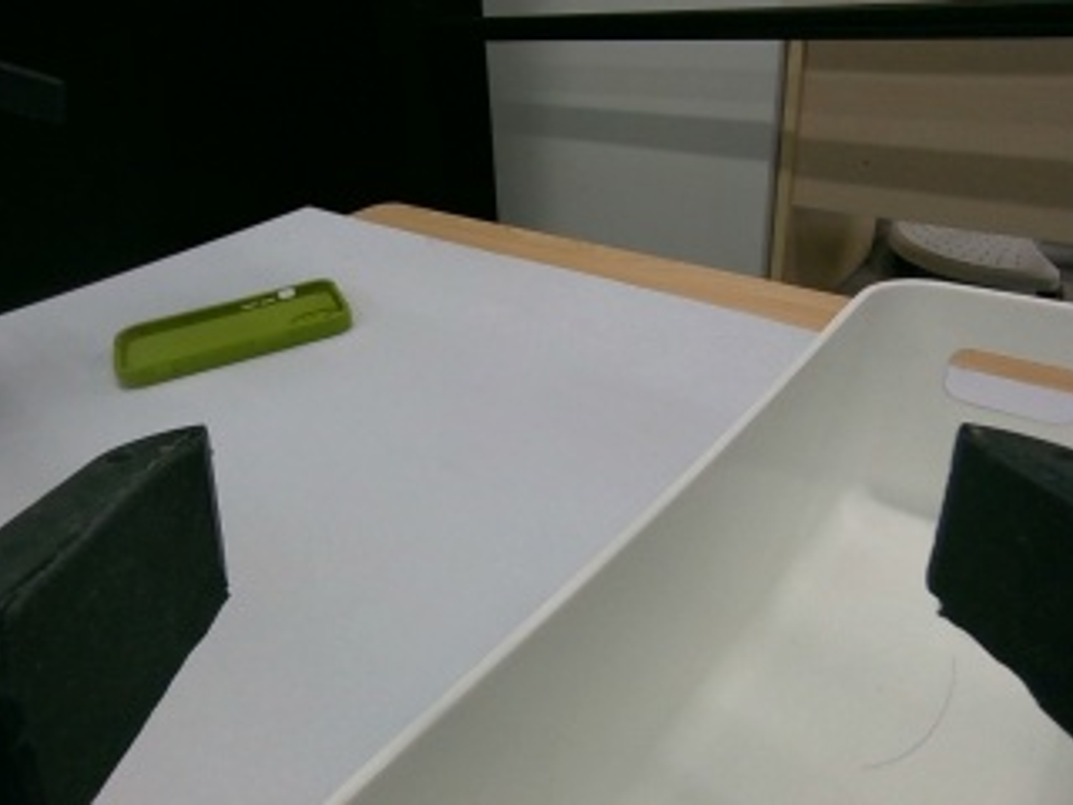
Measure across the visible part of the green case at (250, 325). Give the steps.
Actual size ≈ 15.2 cm
Edge pixels: (116, 361), (343, 302)
Size in the image = √((343 − 116)² + (361 − 302)²) = 235 px
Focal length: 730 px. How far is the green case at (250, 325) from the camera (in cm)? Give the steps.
Depth = focal length × actual size / size in the image = 730 × 15.2 / 235 = 47.2 cm
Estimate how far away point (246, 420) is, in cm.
40.3
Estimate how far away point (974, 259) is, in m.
1.631
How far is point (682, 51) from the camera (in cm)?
143.7
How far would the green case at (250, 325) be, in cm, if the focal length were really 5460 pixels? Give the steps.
Depth = focal length × actual size / size in the image = 5460 × 15.2 / 235 = 353.2 cm
